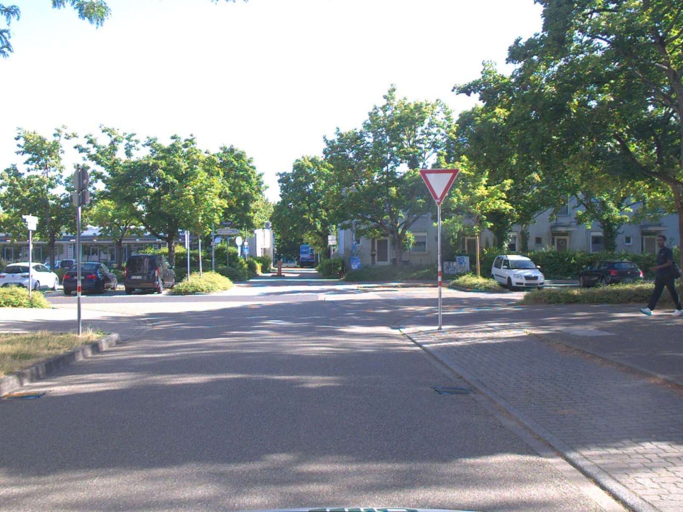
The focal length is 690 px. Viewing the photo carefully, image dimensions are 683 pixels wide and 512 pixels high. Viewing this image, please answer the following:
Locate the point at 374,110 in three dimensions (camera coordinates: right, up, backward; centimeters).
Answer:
(207, 878, -4357)

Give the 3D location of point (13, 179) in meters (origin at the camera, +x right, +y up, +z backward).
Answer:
(-19.26, 4.28, -39.97)

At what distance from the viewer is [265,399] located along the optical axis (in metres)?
7.57

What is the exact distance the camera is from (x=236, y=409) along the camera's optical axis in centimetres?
719

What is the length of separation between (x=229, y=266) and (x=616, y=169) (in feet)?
95.6

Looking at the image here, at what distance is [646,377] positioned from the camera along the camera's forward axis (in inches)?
325

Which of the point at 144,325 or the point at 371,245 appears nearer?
the point at 144,325

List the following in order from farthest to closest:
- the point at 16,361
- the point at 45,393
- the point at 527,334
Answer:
the point at 527,334
the point at 16,361
the point at 45,393

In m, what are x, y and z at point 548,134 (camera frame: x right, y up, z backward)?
(5.74, 3.20, -19.18)

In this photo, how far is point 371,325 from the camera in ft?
51.3

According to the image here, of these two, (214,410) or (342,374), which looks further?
(342,374)

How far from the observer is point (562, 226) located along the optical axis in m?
51.7

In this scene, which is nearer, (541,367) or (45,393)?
(45,393)

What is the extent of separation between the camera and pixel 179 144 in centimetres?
3905

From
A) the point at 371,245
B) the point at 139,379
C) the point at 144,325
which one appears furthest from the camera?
the point at 371,245

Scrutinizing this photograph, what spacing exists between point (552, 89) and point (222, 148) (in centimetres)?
2838

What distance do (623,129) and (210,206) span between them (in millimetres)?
19376

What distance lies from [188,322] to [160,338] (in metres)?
3.19

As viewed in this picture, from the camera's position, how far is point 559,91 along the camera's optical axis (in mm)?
18094

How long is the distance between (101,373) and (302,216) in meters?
62.2

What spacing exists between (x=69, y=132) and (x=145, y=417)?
3792 centimetres

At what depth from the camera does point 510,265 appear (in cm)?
3376

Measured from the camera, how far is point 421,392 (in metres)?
7.99
